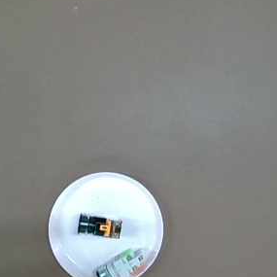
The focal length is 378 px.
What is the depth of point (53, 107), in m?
0.616
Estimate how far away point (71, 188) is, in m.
0.604
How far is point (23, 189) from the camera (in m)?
0.616
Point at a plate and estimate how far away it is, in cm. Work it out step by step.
Pixel: (70, 211)
Edges: (48, 229), (163, 229)
Apparent span = 163 - 48 = 115 px
Real span: about 18.6 cm
Distance from the camera = focal length * real span / apparent span = 378 * 18.6 / 115 = 61.1 cm
